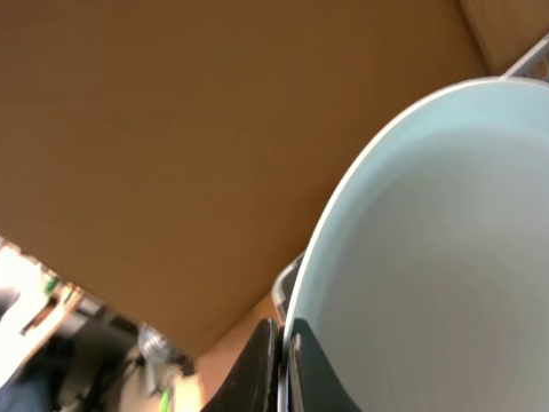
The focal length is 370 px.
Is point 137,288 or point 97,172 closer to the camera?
point 97,172

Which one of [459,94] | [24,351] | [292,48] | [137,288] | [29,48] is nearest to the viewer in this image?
[459,94]

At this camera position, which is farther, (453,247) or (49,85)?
(49,85)

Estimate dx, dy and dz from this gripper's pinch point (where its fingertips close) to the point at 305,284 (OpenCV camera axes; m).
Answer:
(0.007, -0.010, 0.015)

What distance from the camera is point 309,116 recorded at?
0.520 meters

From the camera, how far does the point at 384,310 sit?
130 mm

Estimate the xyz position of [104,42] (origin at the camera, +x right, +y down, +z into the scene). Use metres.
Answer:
(-0.193, -0.185, 0.426)

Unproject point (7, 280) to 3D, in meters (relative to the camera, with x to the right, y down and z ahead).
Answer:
(-1.694, 0.476, 2.392)

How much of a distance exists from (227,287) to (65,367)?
2.135 metres

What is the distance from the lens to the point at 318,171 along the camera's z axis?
22.02 inches

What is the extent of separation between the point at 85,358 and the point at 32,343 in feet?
1.565

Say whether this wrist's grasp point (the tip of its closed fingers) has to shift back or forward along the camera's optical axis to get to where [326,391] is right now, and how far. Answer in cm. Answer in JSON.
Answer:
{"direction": "back", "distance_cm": 3.6}

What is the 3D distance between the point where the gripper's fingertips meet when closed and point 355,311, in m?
0.040

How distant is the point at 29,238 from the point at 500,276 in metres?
0.542

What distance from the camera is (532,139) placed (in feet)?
0.475

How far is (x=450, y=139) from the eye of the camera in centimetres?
14.0

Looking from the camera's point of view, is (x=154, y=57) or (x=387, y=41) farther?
(x=387, y=41)

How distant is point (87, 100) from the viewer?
1.463 ft

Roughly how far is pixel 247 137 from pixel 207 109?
6.6cm

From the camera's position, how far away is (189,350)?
637 millimetres

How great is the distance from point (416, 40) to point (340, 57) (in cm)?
11.7

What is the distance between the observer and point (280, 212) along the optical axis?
1.881 ft

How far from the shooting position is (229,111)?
492 millimetres

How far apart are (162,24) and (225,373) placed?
495 mm

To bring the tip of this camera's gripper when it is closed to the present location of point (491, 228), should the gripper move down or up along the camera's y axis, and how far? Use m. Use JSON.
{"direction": "up", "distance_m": 0.025}

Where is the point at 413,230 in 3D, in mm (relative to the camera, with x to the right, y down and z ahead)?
(53, 9, 139)

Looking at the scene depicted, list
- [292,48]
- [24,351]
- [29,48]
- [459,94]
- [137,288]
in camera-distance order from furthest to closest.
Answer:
[24,351], [137,288], [292,48], [29,48], [459,94]
